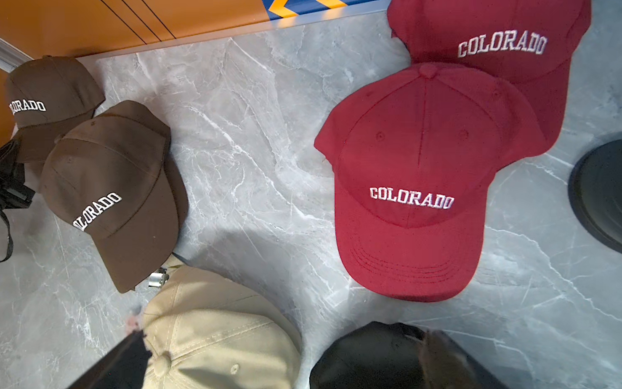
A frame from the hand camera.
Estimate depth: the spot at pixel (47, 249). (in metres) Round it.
0.46 metres
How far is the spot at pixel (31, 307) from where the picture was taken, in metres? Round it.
0.44 metres
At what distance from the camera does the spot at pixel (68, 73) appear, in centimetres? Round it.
47 centimetres
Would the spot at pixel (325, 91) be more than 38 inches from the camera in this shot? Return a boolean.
false
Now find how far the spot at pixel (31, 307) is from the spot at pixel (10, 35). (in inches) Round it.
21 inches
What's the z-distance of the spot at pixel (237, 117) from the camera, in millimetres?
443 millimetres
